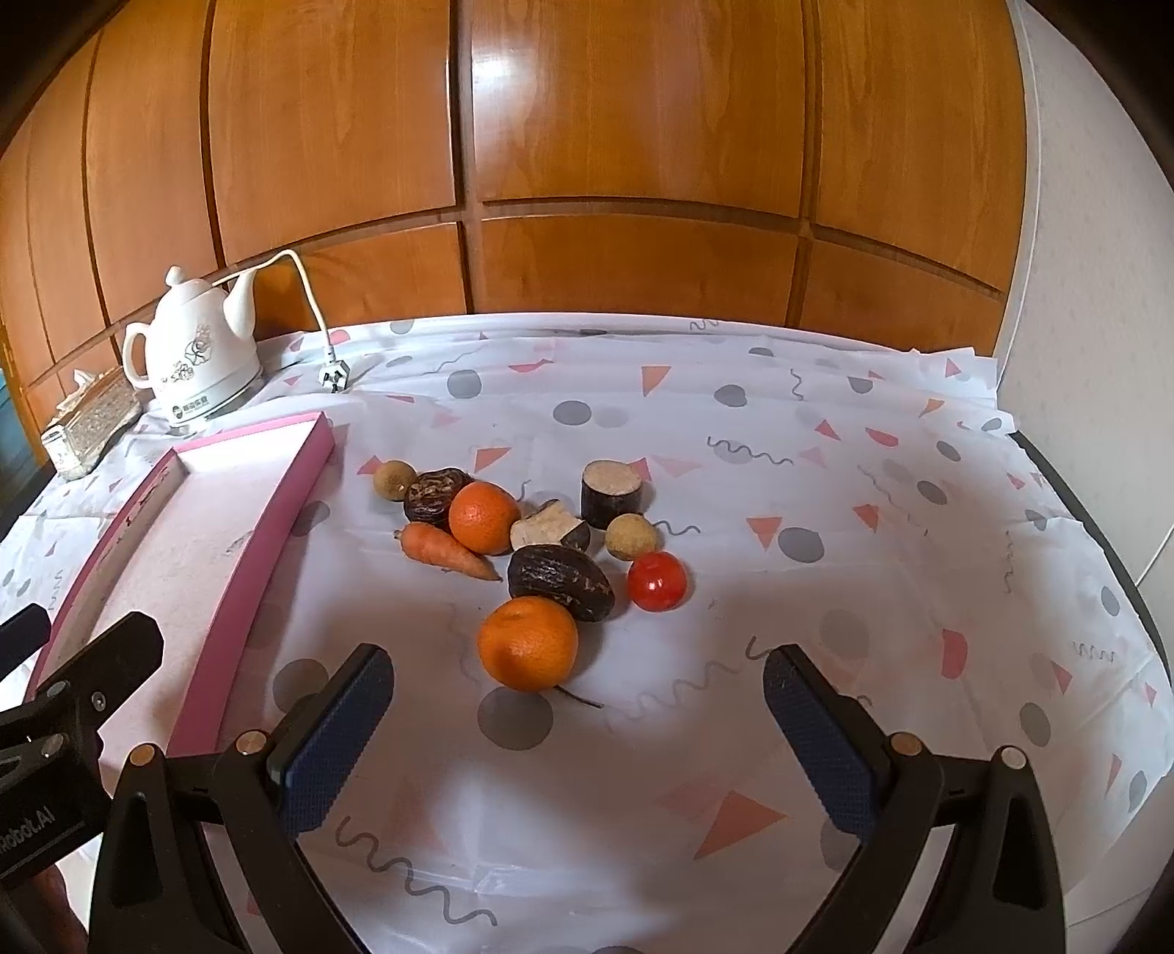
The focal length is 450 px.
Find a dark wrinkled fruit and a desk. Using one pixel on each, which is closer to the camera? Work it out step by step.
Dark wrinkled fruit: at (562, 583), depth ≈ 18.2 cm
Desk: at (843, 440), depth ≈ 33.2 cm
Comparison: 18.2 < 33.2
Closer to the camera: dark wrinkled fruit
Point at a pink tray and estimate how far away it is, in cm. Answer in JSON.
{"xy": [257, 536], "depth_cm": 20.2}
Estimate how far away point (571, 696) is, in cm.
17.6
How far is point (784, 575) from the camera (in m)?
0.227
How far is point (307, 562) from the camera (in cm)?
22.6
